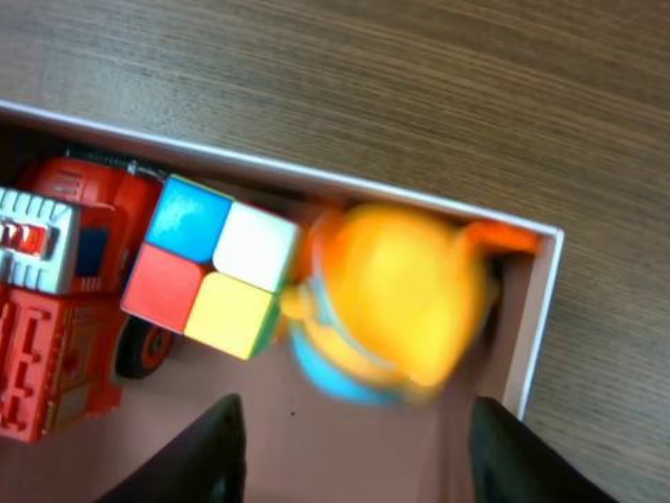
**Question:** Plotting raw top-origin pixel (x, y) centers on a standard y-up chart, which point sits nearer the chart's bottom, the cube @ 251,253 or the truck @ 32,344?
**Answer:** The cube

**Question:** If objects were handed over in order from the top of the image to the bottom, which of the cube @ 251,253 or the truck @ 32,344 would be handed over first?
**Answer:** The cube

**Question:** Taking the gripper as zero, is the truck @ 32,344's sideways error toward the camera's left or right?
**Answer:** Left

